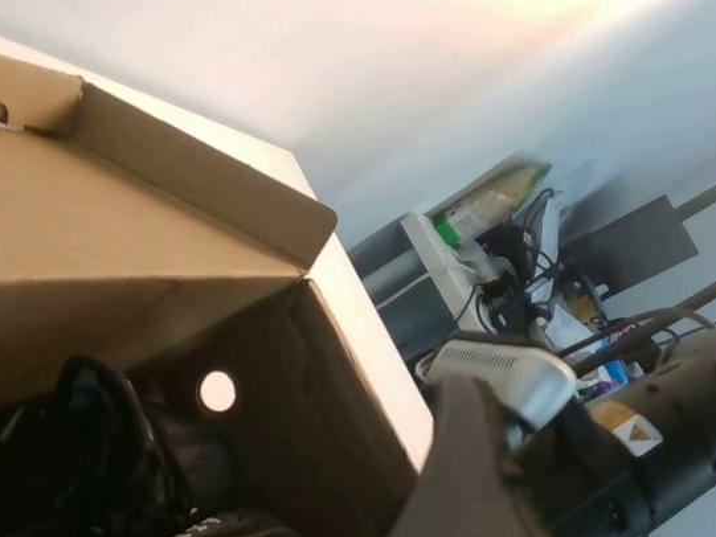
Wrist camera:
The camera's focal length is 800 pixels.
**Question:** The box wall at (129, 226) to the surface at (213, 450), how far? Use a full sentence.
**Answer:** Taking depth into account, the box wall at (129, 226) and the surface at (213, 450) are 0.132 m apart.

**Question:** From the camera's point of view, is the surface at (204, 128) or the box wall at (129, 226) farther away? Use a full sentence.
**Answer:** Depth comparison of the box wall at (129, 226) and the surface at (204, 128): the farther is the surface at (204, 128).

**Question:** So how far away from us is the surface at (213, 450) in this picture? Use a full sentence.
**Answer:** From where the picture was taken, the surface at (213, 450) is about 0.439 m away.

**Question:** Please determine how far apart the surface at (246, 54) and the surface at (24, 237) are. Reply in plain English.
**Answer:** Straight-line distance, the surface at (246, 54) to the surface at (24, 237): 0.523 m.

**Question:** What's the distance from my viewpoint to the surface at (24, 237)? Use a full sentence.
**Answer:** From the viewpoint of this photo, the surface at (24, 237) is 0.309 m away.

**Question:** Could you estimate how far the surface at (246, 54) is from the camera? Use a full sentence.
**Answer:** The z-distance from the camera to the surface at (246, 54) is 0.792 m.

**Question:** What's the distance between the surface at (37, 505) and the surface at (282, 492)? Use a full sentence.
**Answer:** A straight line from the surface at (37, 505) to the surface at (282, 492) would be 0.197 m long.

